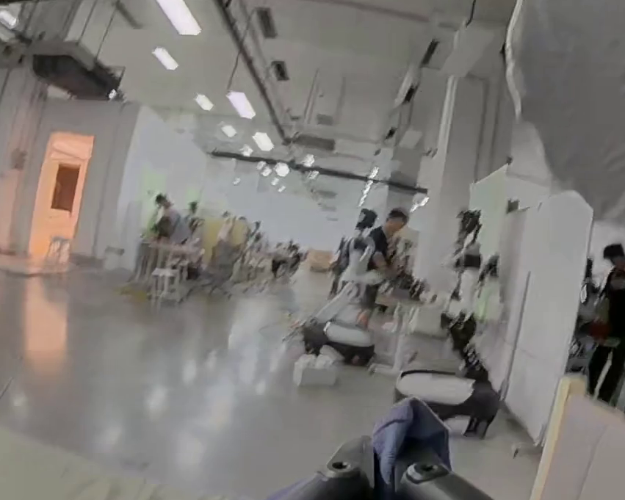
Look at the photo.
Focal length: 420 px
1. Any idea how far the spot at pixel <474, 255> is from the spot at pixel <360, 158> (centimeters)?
502.5 centimeters.
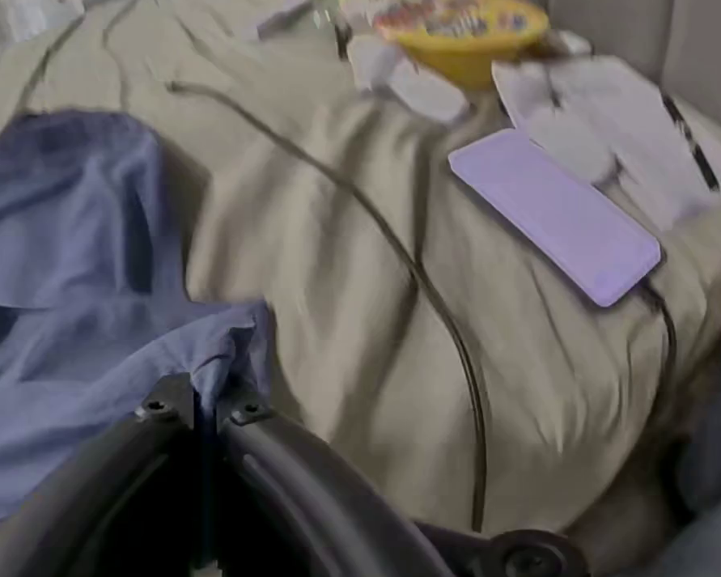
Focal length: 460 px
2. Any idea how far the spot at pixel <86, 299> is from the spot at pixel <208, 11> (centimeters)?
61.0 centimeters.
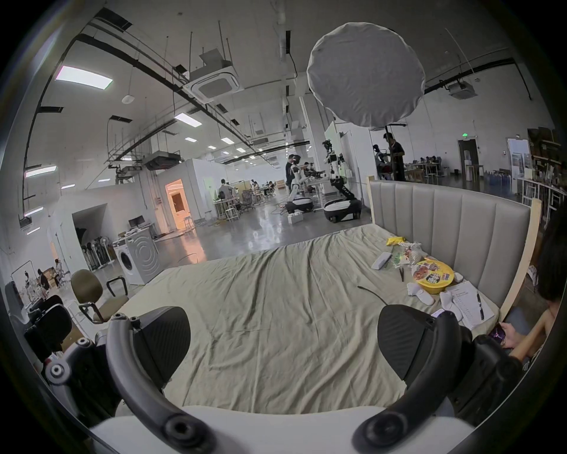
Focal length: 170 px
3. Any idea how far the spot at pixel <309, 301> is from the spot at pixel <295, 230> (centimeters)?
260.1 centimeters.
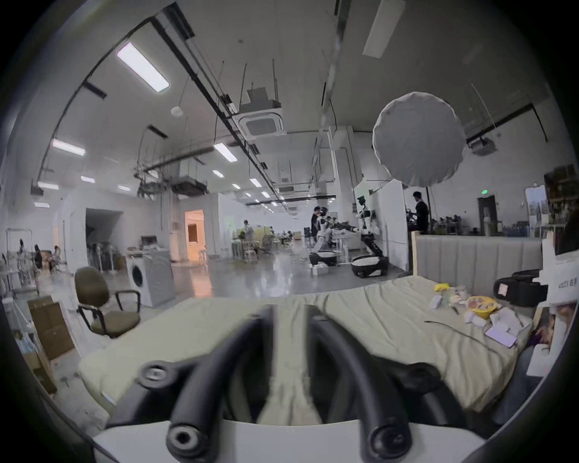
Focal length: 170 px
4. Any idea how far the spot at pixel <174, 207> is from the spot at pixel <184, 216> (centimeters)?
64.7 centimeters.
